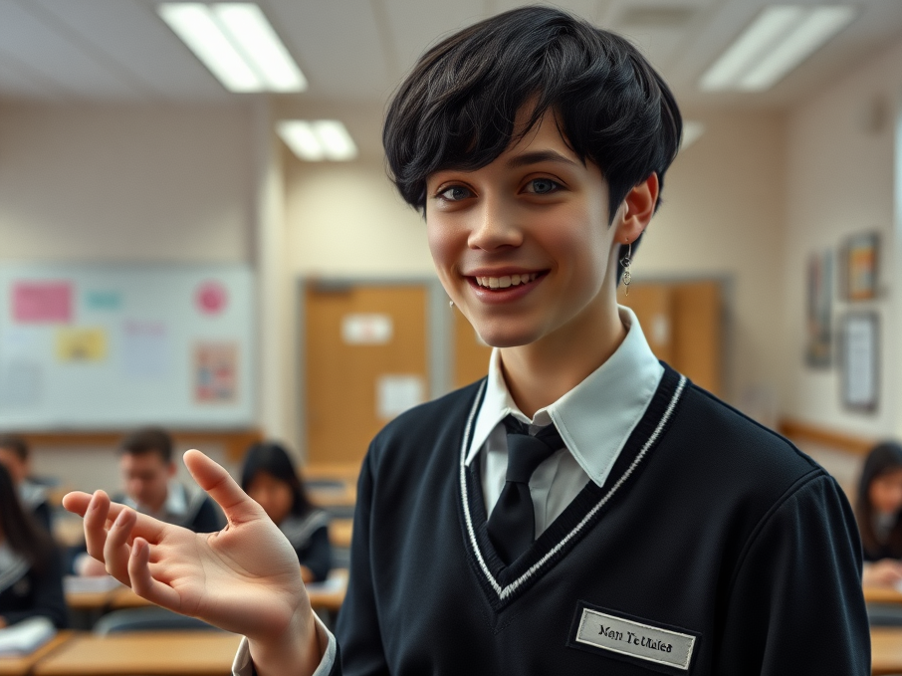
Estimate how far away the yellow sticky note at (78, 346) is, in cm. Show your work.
Opposite edges: (54, 344), (107, 344)
True size ~ 35.7 cm
Size in the image = 107 - 54 = 53 px
Focal length ~ 1000 px
Depth = focal length * true size / size in the image = 1000 * 35.7 / 53 = 673.6 cm
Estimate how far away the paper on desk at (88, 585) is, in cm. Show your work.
Opposite edges: (63, 584), (120, 583)
True size ~ 21.4 cm
Size in the image = sqrt((120 - 63)**2 + (584 - 583)**2) = 57 px
Depth = focal length * true size / size in the image = 1000 * 21.4 / 57 = 375.4 cm
